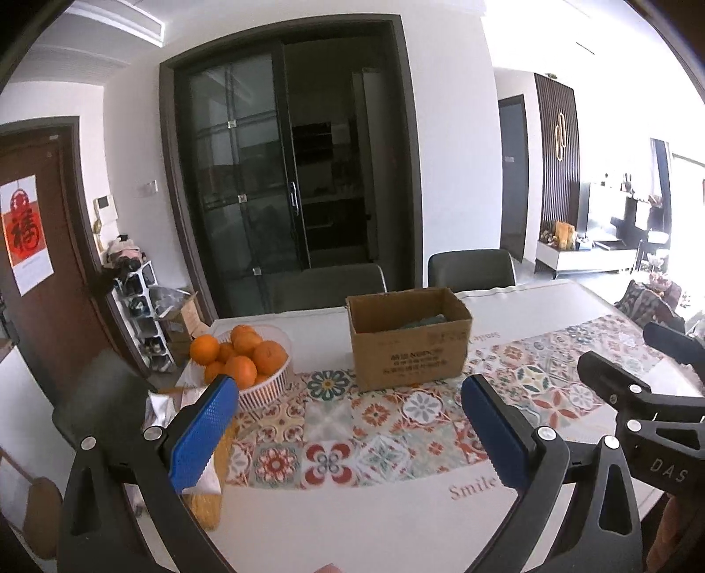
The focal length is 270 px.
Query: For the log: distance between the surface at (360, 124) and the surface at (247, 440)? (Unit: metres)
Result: 1.79
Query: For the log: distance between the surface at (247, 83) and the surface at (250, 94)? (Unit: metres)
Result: 0.08
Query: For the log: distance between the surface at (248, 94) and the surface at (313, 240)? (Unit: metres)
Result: 2.29
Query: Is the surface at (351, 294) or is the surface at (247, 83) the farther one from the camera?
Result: surface at (247, 83)
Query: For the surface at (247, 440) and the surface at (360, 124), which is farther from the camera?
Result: surface at (360, 124)
